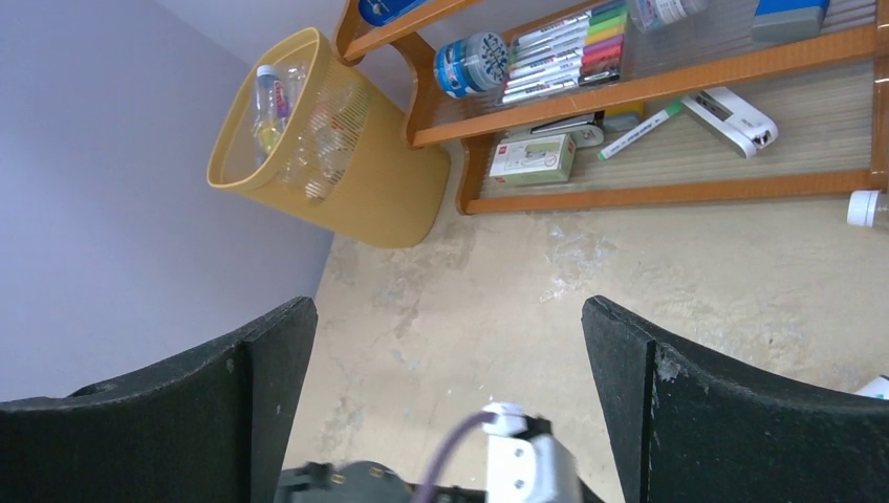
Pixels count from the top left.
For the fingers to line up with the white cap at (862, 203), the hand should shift 14 inches right.
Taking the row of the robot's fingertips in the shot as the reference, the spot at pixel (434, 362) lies below it.
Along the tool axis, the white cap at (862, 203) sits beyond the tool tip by 7 inches.
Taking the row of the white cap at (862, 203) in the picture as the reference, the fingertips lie below it.
